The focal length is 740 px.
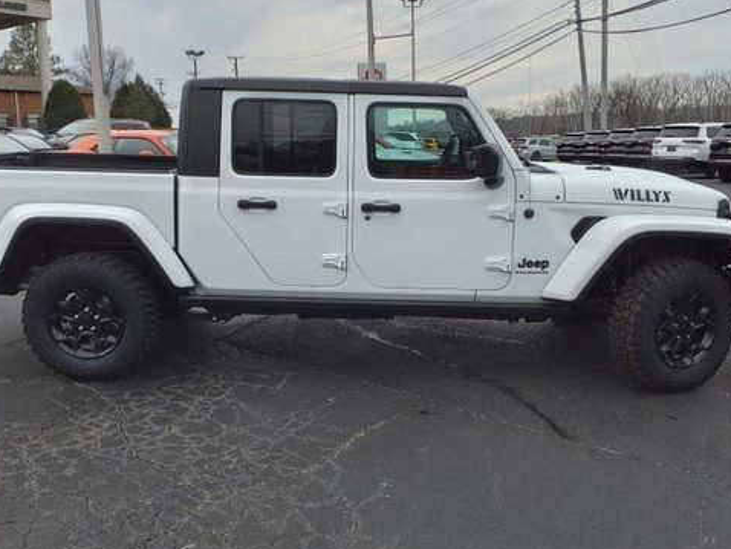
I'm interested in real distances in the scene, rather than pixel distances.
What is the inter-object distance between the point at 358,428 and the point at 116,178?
2.10 metres

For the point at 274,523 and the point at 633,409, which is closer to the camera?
the point at 274,523

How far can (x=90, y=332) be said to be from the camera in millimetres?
4705

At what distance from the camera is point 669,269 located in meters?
4.51

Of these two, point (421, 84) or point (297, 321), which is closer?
point (421, 84)

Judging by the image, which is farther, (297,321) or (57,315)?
(297,321)

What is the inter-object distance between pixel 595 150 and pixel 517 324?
2201 centimetres

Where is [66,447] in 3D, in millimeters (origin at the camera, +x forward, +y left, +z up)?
(3849, 1562, -902)

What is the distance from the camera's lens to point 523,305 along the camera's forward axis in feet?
15.0

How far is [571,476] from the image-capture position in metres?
3.61

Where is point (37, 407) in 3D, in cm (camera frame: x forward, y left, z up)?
(437, 195, -79)

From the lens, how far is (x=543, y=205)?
14.6 ft

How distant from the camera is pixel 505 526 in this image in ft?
10.4

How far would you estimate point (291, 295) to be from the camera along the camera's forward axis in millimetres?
4605

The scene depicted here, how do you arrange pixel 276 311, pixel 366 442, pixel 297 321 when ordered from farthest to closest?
pixel 297 321 > pixel 276 311 > pixel 366 442

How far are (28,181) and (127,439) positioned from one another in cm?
175

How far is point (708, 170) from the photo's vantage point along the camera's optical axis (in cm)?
2246

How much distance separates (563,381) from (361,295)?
58.0 inches

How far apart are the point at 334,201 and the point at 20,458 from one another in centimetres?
220

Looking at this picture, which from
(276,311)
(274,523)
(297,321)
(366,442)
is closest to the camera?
(274,523)

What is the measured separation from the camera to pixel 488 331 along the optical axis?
6.05 metres

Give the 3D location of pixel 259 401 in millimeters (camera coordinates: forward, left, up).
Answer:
(4483, 645, -767)

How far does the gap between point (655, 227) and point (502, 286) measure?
948 mm
